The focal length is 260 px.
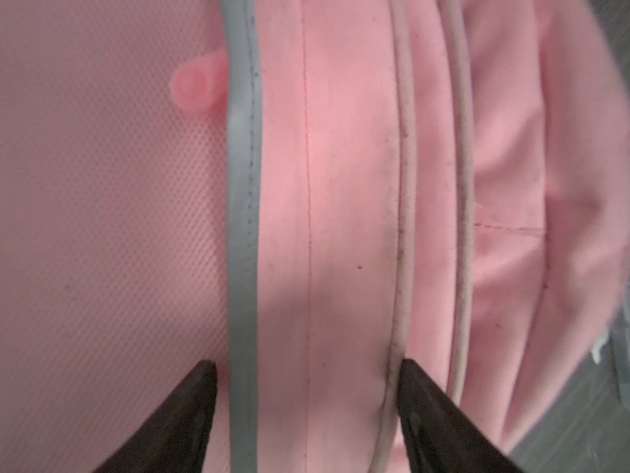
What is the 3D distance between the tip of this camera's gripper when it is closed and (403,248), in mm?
58

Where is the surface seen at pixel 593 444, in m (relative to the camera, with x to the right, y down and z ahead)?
(0.159, 0.112, 0.165)

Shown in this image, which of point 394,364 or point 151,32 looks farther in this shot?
point 394,364

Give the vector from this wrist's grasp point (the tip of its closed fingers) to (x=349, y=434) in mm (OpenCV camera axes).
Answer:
(18, 20, 4)

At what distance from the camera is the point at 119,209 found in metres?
0.081

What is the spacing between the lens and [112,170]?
0.262 ft

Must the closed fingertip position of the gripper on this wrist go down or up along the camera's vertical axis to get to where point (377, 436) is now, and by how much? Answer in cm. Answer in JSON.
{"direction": "down", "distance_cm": 2.1}

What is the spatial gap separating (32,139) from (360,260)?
0.110 m

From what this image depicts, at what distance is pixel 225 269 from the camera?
8.6 centimetres

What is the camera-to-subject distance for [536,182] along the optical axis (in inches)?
3.72

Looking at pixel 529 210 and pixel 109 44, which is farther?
pixel 529 210

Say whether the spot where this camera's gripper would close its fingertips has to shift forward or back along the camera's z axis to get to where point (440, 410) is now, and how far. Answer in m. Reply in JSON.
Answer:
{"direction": "back", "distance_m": 0.022}

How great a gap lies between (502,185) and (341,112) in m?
0.062

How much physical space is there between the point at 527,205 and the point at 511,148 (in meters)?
0.019

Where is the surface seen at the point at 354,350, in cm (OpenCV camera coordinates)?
(1.4, 3.9, 9.9)

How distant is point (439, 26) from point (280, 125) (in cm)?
6.0

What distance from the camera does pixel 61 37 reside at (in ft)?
0.237

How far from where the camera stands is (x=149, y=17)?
2.93 inches

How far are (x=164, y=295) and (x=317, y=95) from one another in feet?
0.251

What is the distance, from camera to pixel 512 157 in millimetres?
94

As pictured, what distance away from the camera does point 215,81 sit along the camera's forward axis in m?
0.075

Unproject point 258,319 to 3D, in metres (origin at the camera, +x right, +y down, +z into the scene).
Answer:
(-0.019, 0.025, 0.086)

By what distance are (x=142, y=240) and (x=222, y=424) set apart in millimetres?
63

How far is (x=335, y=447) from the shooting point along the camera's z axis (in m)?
0.099
